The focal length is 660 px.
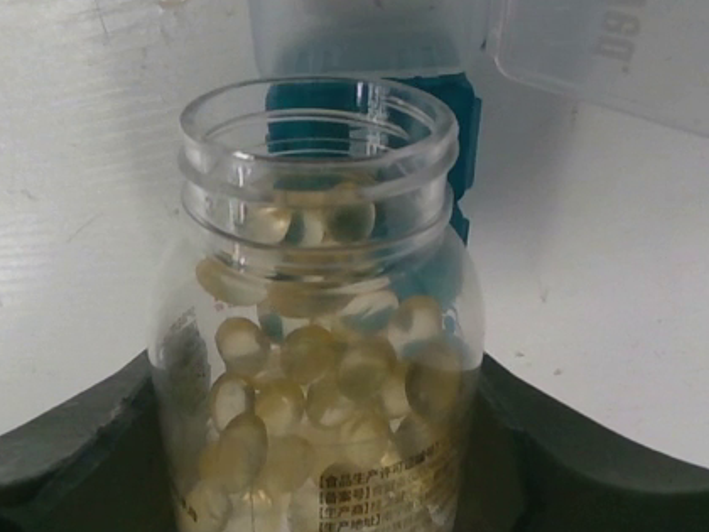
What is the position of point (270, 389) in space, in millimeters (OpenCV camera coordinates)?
(-11, 17, 88)

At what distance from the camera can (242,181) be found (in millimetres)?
87

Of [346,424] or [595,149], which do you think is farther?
[595,149]

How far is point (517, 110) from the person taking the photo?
14.6cm

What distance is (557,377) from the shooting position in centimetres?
21.5

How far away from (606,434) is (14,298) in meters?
0.164

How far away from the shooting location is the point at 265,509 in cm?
9.2

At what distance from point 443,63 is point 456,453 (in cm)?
7.9

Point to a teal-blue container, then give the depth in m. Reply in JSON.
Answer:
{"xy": [362, 108], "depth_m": 0.107}

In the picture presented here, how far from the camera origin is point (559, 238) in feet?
0.566

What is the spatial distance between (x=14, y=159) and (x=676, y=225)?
0.164 m

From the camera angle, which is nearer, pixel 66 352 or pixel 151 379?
pixel 151 379

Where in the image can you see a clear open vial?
(326, 350)

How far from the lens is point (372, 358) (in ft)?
0.291

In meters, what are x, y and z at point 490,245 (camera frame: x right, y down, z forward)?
(0.035, -0.005, 0.174)

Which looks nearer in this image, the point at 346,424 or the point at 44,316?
the point at 346,424

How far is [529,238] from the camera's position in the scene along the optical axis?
17.2cm

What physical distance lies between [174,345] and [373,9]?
0.077m

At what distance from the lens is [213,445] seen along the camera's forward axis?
91 mm
